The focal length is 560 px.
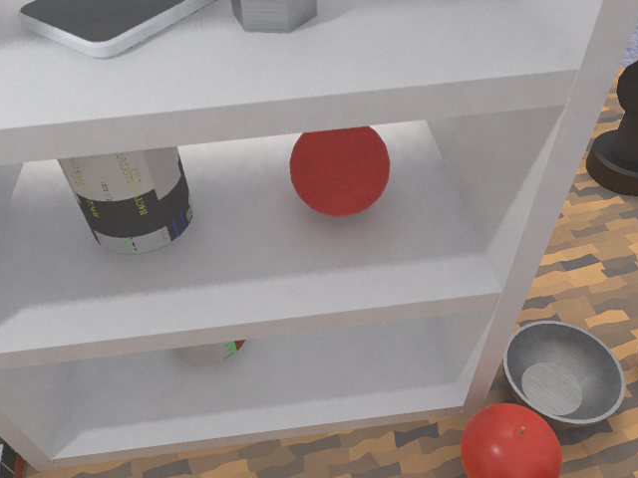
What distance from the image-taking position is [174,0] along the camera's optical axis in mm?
283

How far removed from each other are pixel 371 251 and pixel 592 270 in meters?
0.325

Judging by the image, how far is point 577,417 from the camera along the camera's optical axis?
0.471 metres

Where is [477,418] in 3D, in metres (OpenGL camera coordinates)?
(0.120, -0.137, -0.428)

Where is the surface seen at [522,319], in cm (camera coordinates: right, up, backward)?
(20.0, -7.9, -55.1)

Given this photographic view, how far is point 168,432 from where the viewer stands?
0.463m

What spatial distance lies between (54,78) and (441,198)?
27.2 cm

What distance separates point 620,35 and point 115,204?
285 mm

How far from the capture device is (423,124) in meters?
0.480

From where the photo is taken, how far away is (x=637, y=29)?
2414mm

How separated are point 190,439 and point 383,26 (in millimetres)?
355

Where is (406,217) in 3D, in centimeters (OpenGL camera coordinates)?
(6.3, 1.6, -40.5)

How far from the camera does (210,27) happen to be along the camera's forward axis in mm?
280

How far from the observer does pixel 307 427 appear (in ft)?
1.530

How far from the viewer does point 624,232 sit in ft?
2.049

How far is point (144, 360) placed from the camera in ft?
1.675

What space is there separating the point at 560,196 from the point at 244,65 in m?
0.177
